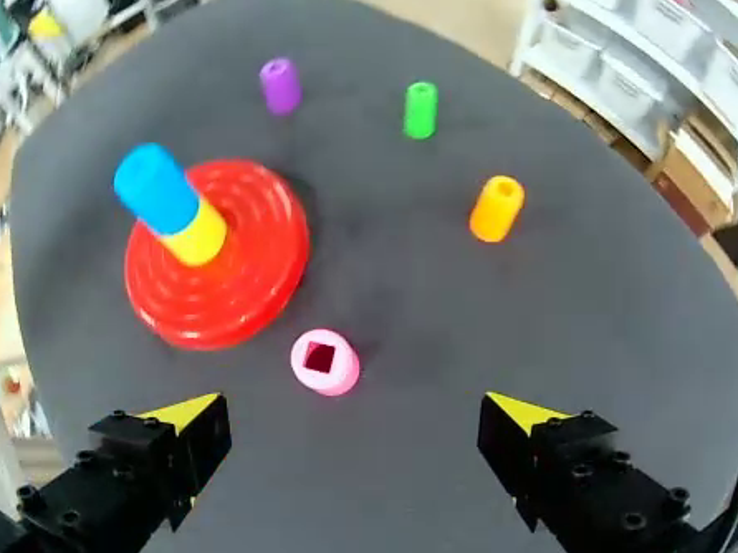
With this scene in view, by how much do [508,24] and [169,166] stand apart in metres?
2.241

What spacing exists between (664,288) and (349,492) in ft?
1.121

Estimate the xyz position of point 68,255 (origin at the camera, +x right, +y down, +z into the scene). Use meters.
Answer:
(-0.350, -0.025, 0.296)

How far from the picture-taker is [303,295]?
0.272 meters

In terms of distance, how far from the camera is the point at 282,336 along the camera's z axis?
259mm

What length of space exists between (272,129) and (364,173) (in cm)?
11.9

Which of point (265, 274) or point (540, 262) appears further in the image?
point (540, 262)

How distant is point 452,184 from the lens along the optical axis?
30.5cm

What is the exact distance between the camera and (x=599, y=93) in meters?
1.266

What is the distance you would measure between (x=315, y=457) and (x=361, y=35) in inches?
19.75

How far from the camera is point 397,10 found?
66.32 inches

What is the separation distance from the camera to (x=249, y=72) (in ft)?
1.268

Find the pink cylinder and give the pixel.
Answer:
(321, 363)

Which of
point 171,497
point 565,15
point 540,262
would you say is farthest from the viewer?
point 565,15

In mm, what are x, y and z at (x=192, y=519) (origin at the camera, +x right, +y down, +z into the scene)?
(-142, 196, 206)

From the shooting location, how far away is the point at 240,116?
1.156 ft

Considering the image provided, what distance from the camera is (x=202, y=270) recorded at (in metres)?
0.254

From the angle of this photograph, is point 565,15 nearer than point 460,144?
No
